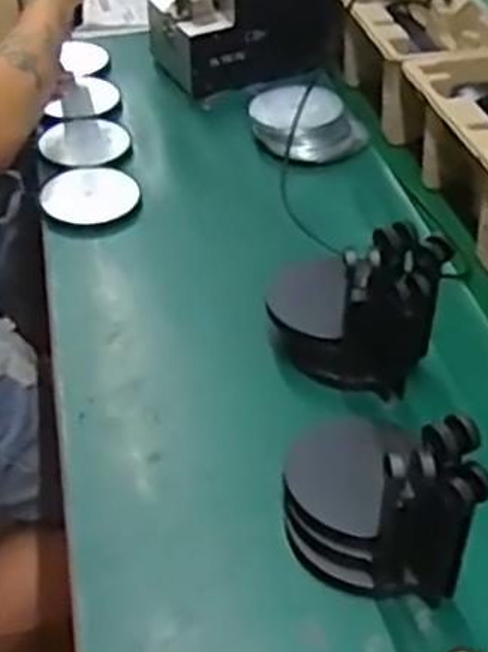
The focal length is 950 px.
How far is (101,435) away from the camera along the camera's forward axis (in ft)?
2.266

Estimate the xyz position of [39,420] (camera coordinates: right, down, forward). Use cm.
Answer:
(-22.2, 10.2, 102.4)

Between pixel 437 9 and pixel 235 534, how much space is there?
0.683 m

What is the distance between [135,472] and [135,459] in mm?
10

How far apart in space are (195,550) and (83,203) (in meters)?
0.390

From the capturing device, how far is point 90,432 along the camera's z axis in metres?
0.694

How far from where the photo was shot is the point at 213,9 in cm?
104.6

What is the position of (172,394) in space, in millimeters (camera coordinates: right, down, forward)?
(-54, 51, 715)

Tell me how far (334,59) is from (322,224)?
0.829 ft

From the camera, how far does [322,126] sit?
96.5 cm

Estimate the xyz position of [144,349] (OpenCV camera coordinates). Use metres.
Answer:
(-0.079, 0.019, 0.752)

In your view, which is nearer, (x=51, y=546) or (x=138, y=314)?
(x=138, y=314)

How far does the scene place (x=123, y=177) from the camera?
36.40 inches

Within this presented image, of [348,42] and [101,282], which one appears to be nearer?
[101,282]

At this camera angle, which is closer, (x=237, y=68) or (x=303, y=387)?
(x=303, y=387)

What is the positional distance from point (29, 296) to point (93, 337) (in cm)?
45.7

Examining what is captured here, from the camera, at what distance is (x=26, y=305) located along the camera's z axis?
1185 mm

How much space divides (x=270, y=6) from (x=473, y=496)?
68.9cm

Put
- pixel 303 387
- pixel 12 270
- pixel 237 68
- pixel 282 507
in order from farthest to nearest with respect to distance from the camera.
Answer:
1. pixel 12 270
2. pixel 237 68
3. pixel 303 387
4. pixel 282 507

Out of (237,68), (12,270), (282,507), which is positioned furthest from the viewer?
(12,270)

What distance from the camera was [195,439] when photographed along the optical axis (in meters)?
0.679

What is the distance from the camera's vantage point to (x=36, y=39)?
942 mm

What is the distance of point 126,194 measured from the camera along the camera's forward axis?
2.974ft
